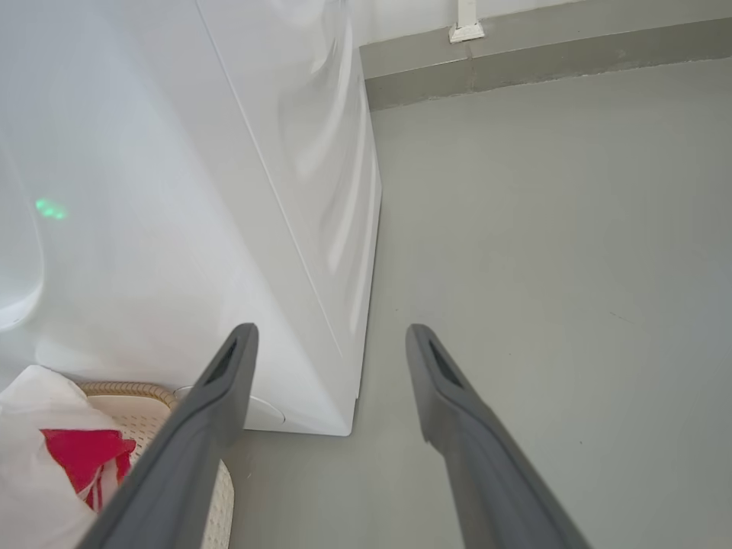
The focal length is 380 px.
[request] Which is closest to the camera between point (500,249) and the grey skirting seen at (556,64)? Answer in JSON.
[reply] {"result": "point (500,249)"}
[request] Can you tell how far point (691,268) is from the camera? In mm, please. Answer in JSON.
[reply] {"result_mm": 460}
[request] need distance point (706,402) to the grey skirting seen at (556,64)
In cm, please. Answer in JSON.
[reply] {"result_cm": 75.3}
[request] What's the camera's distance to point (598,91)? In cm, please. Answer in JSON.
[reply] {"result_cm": 79.6}
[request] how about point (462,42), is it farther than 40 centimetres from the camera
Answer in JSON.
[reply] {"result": true}
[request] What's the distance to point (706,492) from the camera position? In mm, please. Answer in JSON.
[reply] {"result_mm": 301}
